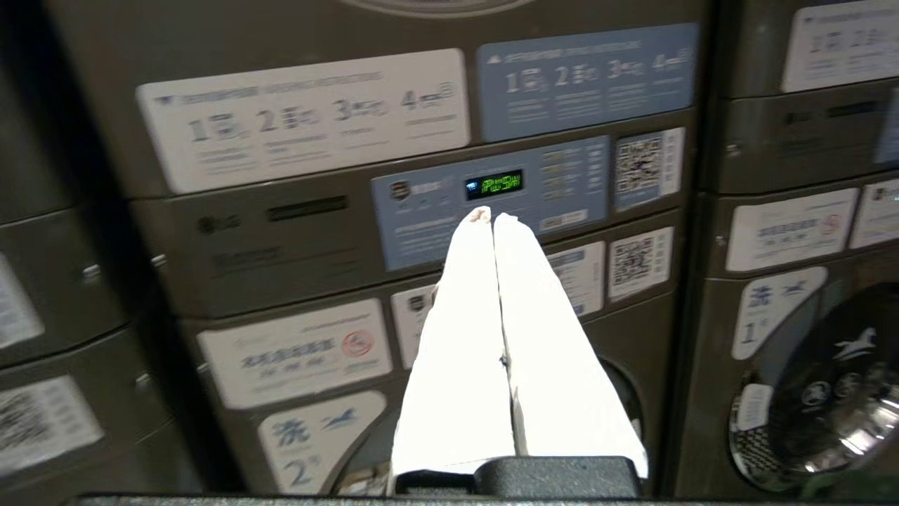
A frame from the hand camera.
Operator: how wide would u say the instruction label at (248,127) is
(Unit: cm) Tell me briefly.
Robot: About 9.6 cm, judging by the image.
